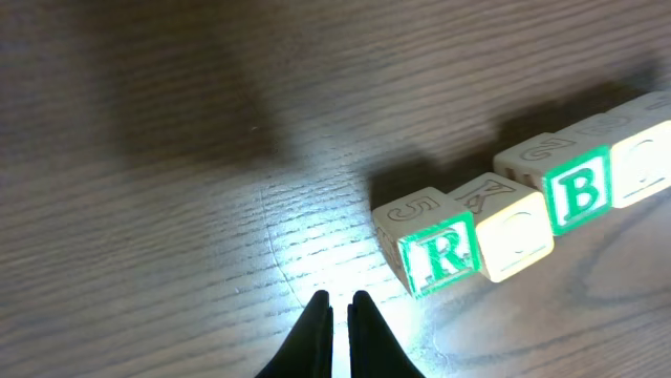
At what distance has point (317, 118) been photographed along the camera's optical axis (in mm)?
131

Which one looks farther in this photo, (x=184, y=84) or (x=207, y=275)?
(x=207, y=275)

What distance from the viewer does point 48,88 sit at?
10.8cm

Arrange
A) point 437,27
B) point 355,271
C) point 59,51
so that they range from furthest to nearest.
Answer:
1. point 355,271
2. point 437,27
3. point 59,51

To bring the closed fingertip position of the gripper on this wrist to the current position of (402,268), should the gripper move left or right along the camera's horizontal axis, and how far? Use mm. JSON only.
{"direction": "right", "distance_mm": 25}

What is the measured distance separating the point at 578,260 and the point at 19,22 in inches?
10.19

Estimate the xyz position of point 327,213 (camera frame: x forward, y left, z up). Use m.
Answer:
(0.143, 0.004, -0.010)

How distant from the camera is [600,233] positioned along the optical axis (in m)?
0.183

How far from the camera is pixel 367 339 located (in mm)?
66

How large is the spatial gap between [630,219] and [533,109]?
97mm

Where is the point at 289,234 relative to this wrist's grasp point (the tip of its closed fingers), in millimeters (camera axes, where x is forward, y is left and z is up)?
(47, 19, 15)

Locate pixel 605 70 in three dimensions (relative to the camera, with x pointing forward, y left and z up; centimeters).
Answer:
(15.4, -12.2, 5.4)

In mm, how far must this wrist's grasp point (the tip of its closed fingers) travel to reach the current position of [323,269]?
55

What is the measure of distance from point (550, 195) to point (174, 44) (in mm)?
146

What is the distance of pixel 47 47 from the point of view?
105 millimetres

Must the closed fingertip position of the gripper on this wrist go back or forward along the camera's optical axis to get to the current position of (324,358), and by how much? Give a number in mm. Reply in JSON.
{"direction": "back", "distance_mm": 20}

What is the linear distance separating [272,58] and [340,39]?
0.026 metres

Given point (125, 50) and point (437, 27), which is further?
point (437, 27)

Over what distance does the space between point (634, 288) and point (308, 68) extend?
0.753ft

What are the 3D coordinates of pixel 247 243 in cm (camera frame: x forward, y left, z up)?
(13.9, 3.7, -2.2)

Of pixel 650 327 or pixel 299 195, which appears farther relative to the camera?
pixel 650 327

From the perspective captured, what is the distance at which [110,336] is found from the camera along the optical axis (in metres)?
0.137

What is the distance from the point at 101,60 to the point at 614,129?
19.4 cm

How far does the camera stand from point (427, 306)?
0.558 ft

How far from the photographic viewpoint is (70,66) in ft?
0.354

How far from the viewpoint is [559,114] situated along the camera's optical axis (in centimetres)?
15.5

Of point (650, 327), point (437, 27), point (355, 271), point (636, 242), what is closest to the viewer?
point (437, 27)
